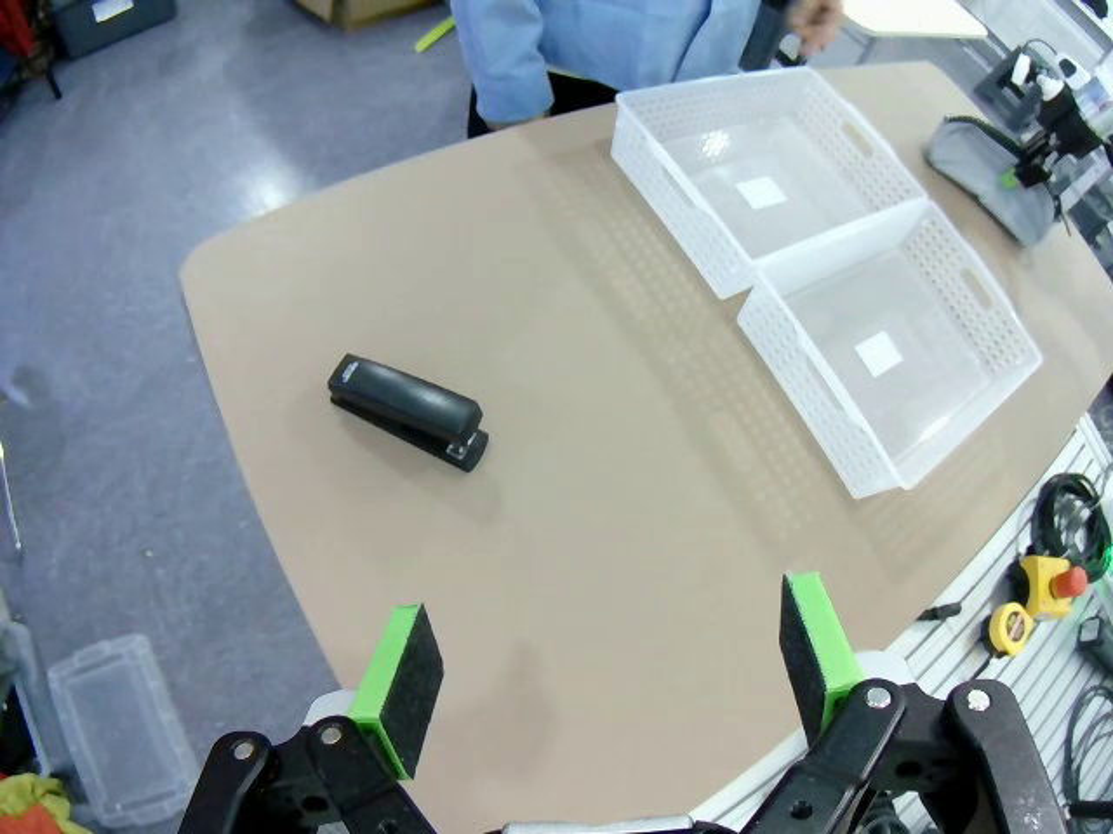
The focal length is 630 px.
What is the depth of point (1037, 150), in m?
0.58
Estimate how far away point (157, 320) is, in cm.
141.8
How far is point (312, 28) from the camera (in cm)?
189.0
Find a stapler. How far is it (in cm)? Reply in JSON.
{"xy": [409, 412], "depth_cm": 40.7}
